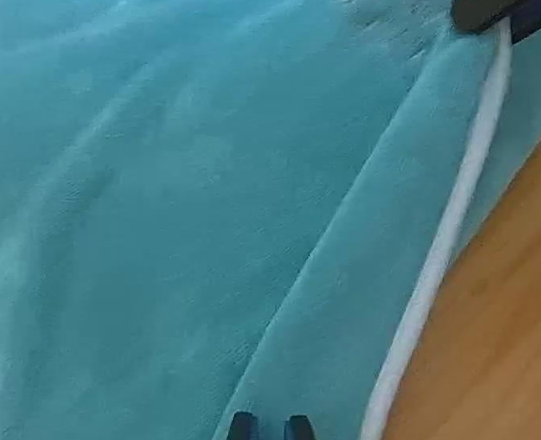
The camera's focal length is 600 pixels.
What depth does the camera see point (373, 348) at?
17.3 cm.

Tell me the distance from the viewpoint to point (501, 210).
20.2 cm.

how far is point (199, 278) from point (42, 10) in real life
14.0 cm.

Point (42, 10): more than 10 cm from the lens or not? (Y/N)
Y.

